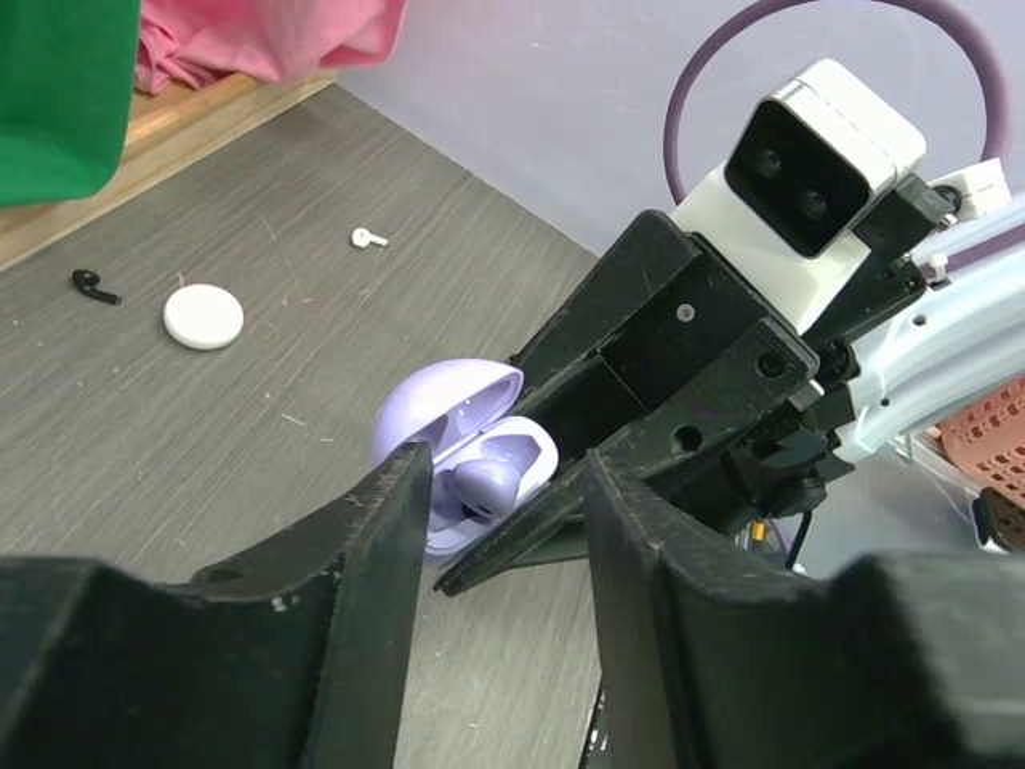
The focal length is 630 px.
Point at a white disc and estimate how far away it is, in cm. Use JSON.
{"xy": [200, 313], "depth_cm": 42.2}
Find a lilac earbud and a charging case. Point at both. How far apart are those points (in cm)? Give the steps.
Lilac earbud: pixel (486, 484), depth ≈ 15.3 cm
Charging case: pixel (450, 407), depth ≈ 14.5 cm
Difference in the image plane ≈ 2.0 cm
Depth difference = 15.3 − 14.5 = 0.8 cm
Distance = √(difference in the image plane² + depth difference²) = √(2.0² + 0.8²) = 2.2 cm
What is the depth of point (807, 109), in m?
0.16
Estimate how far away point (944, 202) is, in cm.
16.7
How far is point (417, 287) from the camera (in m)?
0.55
